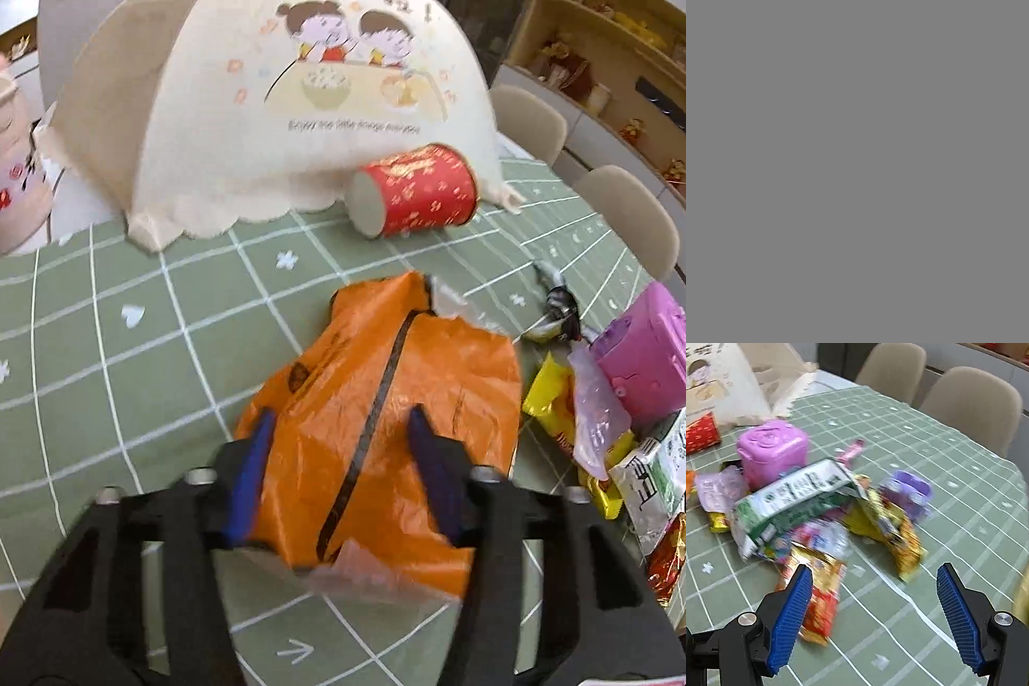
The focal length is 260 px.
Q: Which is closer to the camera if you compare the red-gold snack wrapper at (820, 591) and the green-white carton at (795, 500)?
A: The red-gold snack wrapper
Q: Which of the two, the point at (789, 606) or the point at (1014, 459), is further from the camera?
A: The point at (1014, 459)
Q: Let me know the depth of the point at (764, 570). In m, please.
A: Roughly 0.280m
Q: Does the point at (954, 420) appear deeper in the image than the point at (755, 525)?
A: Yes
